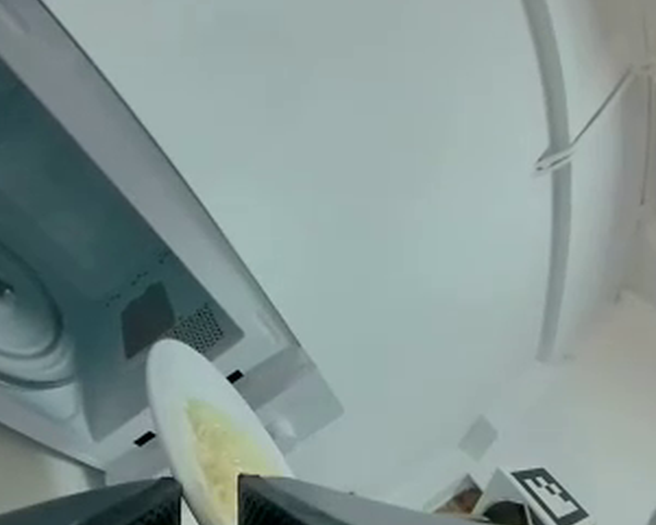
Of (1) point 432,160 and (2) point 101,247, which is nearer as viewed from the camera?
(2) point 101,247

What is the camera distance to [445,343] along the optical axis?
3.940 feet

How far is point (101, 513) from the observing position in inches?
2.14

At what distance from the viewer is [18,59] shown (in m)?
0.10

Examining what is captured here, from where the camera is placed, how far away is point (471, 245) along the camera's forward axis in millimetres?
1055

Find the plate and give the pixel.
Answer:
[208, 471]

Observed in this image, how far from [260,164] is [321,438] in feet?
3.02

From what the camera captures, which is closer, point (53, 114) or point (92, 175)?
point (53, 114)

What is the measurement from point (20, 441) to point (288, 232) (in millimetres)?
594

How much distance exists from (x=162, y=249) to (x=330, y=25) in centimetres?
52.7

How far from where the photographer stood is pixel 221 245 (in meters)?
0.21

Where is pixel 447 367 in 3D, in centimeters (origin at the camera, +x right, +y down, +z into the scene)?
(48.1, 38.9, 129.0)

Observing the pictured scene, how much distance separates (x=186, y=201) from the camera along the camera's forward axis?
0.18 metres

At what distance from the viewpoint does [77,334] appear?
30.3 centimetres

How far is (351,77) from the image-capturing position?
654 mm

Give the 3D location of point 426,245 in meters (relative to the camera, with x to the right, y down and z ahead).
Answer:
(0.266, -0.049, 0.939)

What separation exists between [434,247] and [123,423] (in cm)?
89.2

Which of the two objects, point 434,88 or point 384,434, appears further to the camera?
point 384,434
